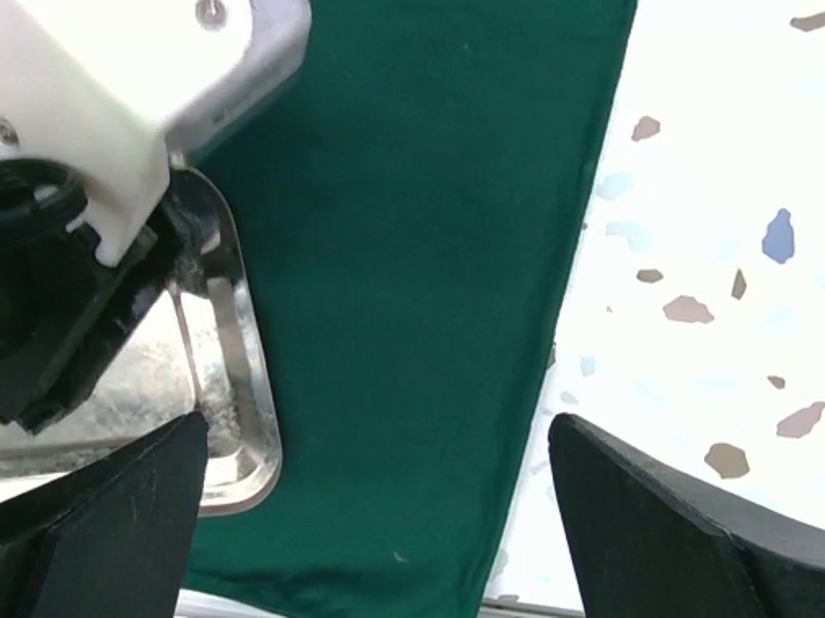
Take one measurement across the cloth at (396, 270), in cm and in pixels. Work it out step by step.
Actual size ≈ 13.8 cm
Endpoints: (240, 231), (556, 311)
Size in the image = √((556 - 240)² + (311 - 231)²) = 326 px
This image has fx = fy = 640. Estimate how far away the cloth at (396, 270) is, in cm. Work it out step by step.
Distance = focal length × actual size / size in the image = 640 × 13.8 / 326 = 27.1 cm
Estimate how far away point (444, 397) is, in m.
0.287
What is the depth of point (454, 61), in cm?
24.5
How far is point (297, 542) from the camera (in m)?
0.316
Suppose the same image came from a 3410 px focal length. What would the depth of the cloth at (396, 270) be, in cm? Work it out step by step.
Distance = focal length × actual size / size in the image = 3410 × 13.8 / 326 = 144.3 cm
